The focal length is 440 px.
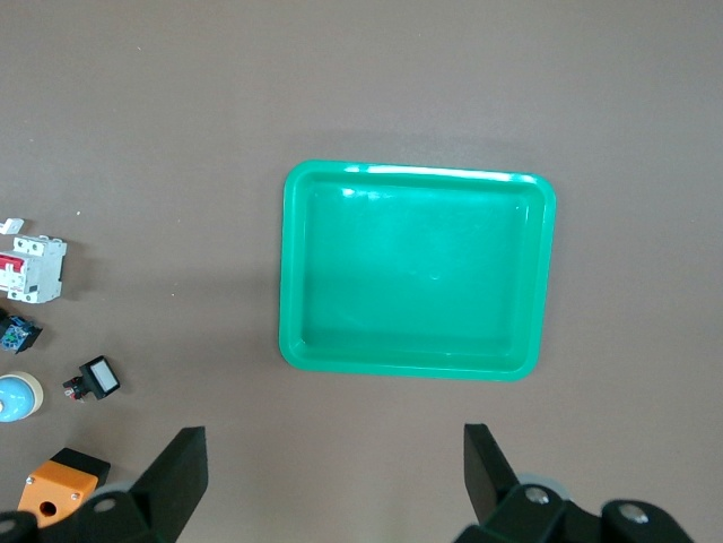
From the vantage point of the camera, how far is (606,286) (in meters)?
0.57

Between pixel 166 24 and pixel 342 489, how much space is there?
65.0 cm

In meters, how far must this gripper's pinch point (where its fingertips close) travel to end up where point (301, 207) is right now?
0.41

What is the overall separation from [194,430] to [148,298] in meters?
0.49

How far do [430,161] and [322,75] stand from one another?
0.17 meters

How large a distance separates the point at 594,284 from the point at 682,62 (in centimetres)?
29.1

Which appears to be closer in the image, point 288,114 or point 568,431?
point 288,114

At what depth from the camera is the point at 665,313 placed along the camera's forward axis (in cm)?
57.7

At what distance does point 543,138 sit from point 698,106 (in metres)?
0.20

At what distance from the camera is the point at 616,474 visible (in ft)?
1.99

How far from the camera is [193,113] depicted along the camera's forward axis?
21.47 inches

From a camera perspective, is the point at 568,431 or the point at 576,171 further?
the point at 568,431

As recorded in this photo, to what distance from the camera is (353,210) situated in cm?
56.1

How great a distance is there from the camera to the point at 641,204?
558 mm

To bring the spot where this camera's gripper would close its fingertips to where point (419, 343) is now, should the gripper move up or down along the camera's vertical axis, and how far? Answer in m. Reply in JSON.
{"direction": "down", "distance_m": 0.033}

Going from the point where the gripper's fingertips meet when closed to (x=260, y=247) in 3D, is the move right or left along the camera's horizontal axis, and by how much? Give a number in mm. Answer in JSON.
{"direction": "left", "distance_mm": 124}

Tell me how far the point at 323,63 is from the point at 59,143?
351mm

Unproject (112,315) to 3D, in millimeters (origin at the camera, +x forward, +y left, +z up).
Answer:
(581, 337, -56)

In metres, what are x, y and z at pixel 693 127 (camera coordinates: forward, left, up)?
(0.544, -0.413, 0.183)

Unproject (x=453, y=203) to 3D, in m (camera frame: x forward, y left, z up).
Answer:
(0.559, -0.114, 0.090)

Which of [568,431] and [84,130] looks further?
[568,431]

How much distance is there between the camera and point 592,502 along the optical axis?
2.012 feet

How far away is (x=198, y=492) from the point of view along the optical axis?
0.14 meters

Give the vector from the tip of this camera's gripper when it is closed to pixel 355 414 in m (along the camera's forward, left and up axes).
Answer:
(0.433, 0.002, -0.133)

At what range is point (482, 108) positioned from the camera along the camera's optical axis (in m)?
0.54
